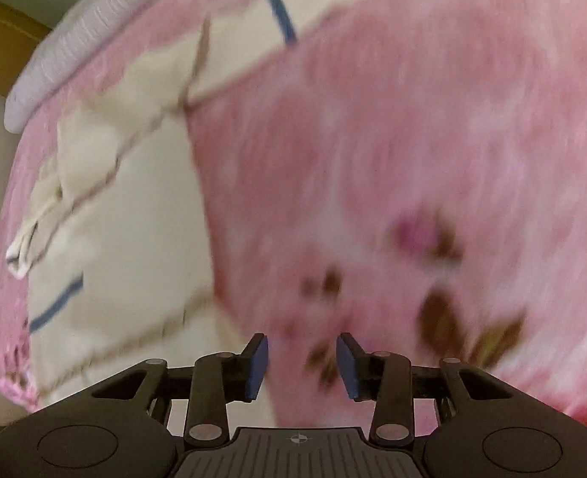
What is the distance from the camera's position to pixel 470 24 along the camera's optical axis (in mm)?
197

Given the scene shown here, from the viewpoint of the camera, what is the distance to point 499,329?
0.456ft

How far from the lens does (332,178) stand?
8.05 inches

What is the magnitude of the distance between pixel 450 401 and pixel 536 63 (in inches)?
10.09

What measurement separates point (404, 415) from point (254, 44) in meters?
0.326

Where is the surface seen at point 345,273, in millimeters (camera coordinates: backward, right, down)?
(-184, 31, 20)

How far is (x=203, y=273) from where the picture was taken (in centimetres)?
22.6

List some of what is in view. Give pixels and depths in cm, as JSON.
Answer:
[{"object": "pink sheet", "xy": [427, 161], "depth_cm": 18.3}, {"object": "pale lilac ribbed cover", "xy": [82, 37], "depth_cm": 55.2}]

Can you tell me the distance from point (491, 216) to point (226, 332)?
7.21 inches

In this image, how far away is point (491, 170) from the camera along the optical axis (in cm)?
16.5

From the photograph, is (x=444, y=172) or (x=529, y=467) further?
(x=444, y=172)

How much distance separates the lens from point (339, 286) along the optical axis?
7.23 inches

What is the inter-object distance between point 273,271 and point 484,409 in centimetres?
15.9

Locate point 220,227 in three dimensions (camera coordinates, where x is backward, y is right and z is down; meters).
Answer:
(-0.230, -0.053, -0.009)

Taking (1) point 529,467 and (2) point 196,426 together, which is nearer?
(1) point 529,467

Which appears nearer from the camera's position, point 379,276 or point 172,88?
point 379,276

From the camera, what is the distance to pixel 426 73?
201 mm

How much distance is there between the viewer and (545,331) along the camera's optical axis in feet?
0.413
